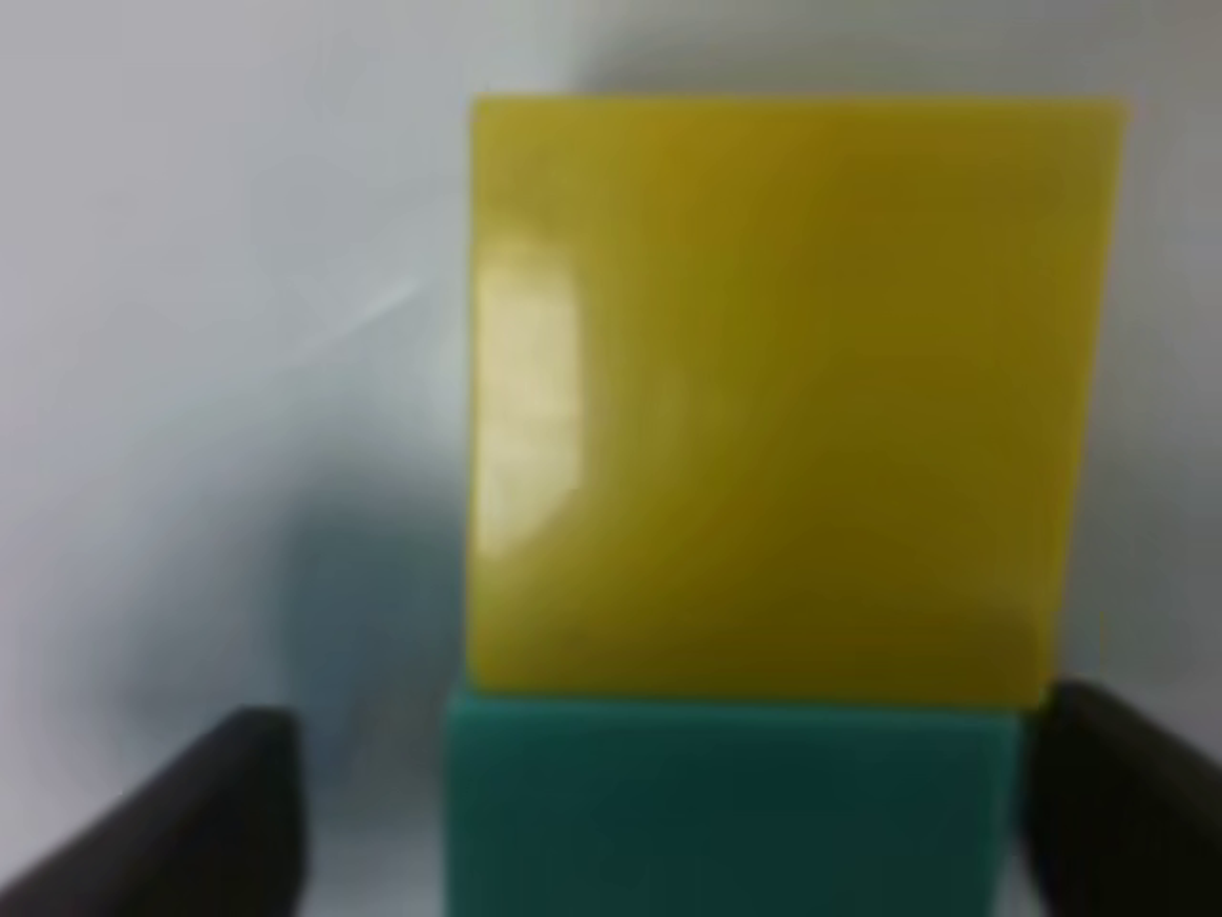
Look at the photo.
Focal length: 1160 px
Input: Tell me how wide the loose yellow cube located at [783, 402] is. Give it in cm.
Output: about 4.7 centimetres
